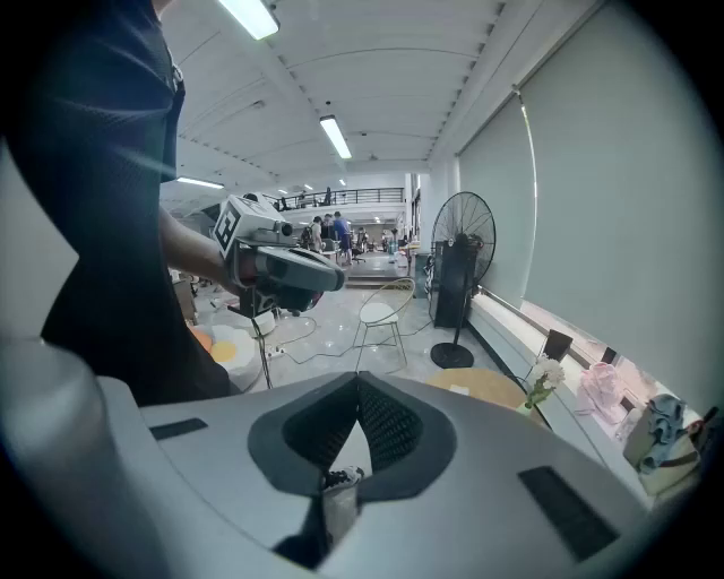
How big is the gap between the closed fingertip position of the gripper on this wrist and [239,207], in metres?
0.21

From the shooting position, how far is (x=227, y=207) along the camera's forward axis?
18.1 cm

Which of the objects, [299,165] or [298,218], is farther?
[298,218]

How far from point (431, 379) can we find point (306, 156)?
4.12 metres

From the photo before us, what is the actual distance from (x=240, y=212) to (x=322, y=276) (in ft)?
0.43

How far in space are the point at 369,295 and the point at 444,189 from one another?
2.47 metres

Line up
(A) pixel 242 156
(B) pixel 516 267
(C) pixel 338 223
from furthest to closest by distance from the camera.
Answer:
1. (C) pixel 338 223
2. (A) pixel 242 156
3. (B) pixel 516 267

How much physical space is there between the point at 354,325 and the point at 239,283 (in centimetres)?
205.1

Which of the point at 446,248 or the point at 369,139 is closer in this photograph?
the point at 446,248

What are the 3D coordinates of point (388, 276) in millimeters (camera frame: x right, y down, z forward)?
(650, -266, 3841)

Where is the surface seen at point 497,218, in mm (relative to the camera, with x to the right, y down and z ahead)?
(1554, -788, 1550)

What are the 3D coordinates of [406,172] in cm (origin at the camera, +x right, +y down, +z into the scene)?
(108.5, -269.7, 345.5)

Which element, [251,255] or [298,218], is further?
[298,218]

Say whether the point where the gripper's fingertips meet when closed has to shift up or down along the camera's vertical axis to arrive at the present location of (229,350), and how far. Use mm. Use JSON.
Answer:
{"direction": "down", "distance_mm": 498}

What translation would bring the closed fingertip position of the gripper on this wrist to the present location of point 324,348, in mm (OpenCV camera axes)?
(-367, 579, 1592)

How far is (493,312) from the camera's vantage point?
4.865 ft

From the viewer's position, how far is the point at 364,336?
1.88 metres

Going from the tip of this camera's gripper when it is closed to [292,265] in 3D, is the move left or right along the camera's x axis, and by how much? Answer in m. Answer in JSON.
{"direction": "left", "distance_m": 0.063}

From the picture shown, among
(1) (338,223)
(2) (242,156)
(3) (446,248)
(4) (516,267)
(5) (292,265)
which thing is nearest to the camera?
(5) (292,265)

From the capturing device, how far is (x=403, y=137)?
2381 mm

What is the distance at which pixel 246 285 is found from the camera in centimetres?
19.2

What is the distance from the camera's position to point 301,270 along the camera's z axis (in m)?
0.17

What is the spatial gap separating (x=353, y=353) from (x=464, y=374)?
3.627 feet

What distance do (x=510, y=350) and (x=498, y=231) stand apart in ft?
4.16

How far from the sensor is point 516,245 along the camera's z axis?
125.5 cm

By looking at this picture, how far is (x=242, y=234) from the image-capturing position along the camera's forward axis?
182mm

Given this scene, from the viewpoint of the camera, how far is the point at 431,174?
3.22 metres
